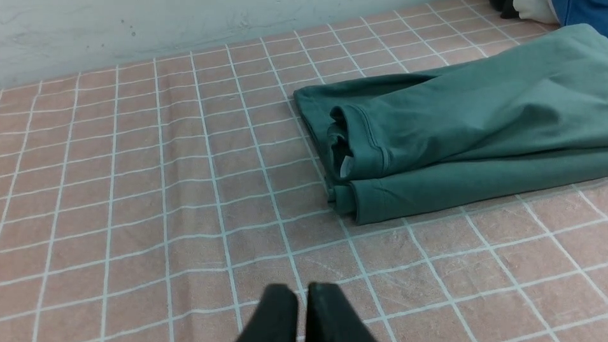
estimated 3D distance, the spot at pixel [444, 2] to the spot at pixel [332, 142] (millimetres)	429
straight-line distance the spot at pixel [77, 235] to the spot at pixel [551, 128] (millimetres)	402
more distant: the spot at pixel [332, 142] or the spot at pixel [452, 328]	spot at pixel [332, 142]
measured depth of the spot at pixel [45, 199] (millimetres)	530
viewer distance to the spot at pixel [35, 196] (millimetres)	535
